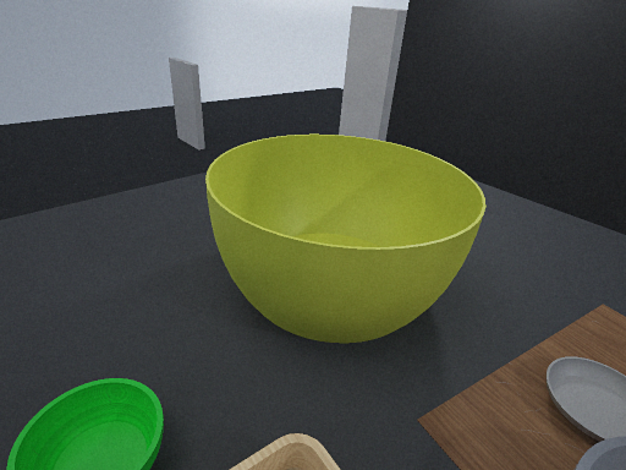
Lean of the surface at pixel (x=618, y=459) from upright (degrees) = 12°
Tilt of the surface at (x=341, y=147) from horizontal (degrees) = 89°
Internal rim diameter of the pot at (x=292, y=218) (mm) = 206 millimeters
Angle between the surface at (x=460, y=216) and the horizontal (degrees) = 84°
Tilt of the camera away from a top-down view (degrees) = 59°
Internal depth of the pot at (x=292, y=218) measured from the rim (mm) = 100 millimeters
